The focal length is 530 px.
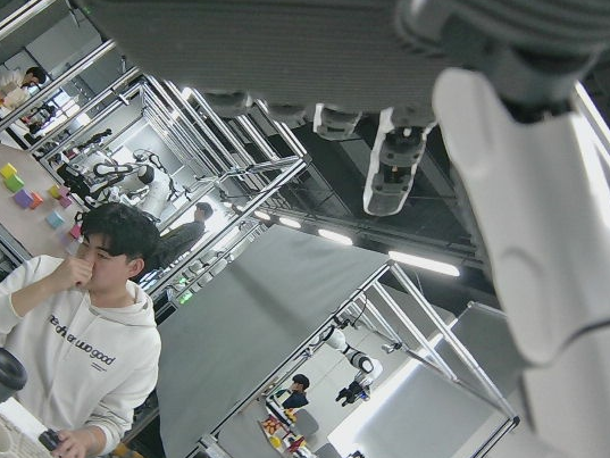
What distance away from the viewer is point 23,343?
133.8 cm

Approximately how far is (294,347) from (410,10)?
98.05 inches

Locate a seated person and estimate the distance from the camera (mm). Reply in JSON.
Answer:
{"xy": [73, 336], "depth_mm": 1361}

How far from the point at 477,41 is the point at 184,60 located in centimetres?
4.7

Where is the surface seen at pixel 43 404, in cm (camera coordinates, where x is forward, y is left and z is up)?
(132.2, 67.0, -44.9)

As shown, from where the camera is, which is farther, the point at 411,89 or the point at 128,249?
the point at 128,249

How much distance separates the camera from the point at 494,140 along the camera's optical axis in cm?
7.4

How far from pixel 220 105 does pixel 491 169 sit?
0.07 m

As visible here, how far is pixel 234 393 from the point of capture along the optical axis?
249.6 cm

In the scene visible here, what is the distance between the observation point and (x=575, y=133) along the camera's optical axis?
0.07 metres

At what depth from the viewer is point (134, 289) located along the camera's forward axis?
1486 mm

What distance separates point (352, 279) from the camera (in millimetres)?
2668

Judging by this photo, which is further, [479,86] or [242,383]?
[242,383]

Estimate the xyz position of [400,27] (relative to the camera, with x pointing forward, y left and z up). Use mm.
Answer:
(77, -14, 29)

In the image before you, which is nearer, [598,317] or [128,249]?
[598,317]

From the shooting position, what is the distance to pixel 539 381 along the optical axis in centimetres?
7.2

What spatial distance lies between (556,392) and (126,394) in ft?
4.89

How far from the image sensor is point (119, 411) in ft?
4.58
